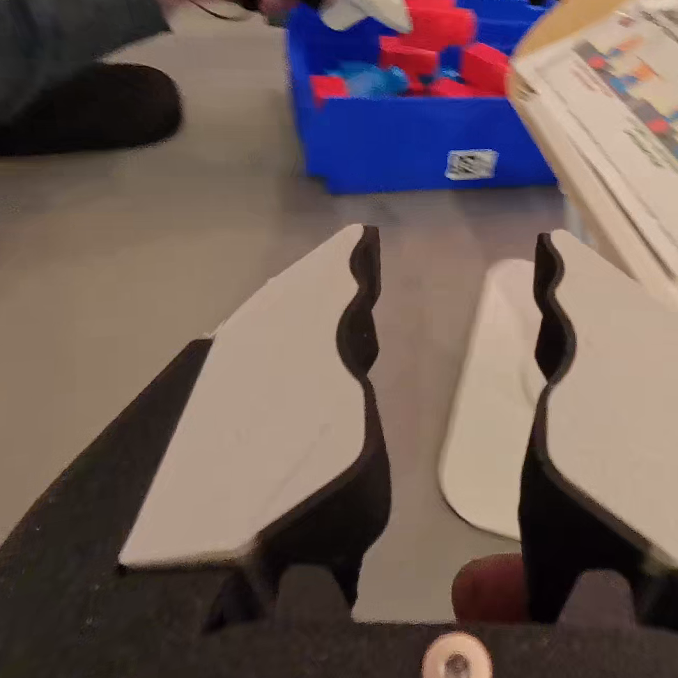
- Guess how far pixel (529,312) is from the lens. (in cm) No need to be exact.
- 42 centimetres from the camera.
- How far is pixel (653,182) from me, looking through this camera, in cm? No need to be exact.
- 22 centimetres or so.
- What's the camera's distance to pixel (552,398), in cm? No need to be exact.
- Pixel (552,398) sits about 8 centimetres away.
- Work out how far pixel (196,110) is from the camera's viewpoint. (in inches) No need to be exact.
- Its depth is about 23 inches.
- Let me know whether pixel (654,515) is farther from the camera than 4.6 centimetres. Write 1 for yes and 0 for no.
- 1
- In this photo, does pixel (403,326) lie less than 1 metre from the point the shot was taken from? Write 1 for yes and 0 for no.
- 1
